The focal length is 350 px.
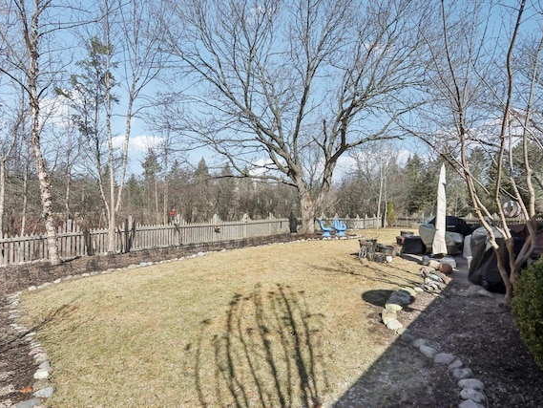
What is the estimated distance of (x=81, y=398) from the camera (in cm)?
261

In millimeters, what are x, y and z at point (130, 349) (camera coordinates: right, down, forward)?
(-1390, 1429, 3434)

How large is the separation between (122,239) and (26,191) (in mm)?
4353

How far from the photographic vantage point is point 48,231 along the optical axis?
735 cm

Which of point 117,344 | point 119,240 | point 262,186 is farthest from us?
point 262,186

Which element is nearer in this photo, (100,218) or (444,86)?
(444,86)

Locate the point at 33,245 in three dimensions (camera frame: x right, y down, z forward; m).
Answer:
(-5.34, 0.92, 7.87)

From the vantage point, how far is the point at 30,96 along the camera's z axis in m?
7.06

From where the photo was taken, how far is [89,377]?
2.92m

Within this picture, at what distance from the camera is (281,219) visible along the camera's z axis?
17.5 m

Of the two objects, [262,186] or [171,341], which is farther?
[262,186]

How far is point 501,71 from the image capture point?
5.20 m

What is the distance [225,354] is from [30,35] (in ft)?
24.2

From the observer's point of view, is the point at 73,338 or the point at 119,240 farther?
the point at 119,240

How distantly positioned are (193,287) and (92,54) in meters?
8.43

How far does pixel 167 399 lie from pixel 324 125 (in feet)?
42.4

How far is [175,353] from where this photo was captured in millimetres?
3319

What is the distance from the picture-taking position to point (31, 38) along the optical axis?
6.95 meters

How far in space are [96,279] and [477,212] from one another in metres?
6.27

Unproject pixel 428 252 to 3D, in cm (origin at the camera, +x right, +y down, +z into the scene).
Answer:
(427, 132, 934)

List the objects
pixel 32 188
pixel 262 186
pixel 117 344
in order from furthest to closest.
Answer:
pixel 262 186
pixel 32 188
pixel 117 344

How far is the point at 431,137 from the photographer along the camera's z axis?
510cm

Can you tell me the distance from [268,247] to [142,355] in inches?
301
